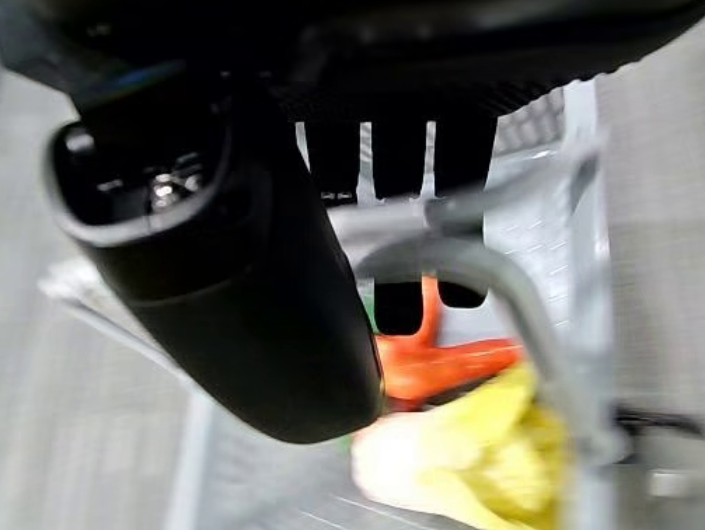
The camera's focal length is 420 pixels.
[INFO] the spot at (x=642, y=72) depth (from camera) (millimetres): 584
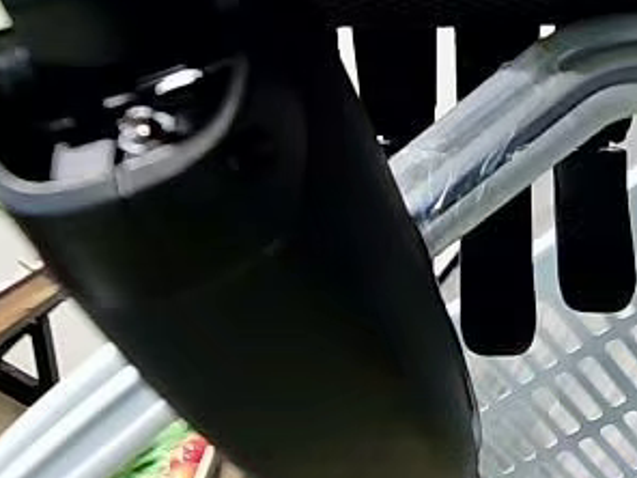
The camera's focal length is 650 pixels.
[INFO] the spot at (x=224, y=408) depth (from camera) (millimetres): 66
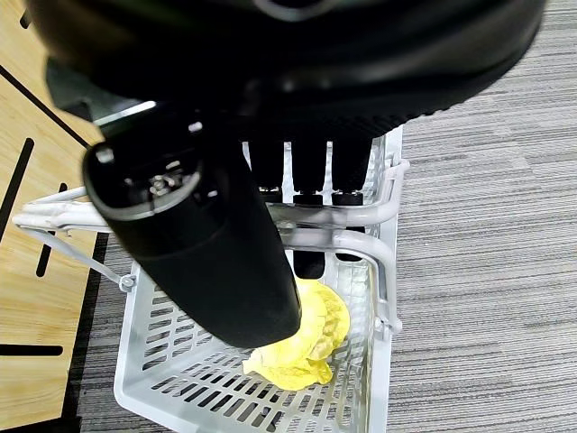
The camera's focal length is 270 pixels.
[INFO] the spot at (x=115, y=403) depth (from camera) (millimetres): 552
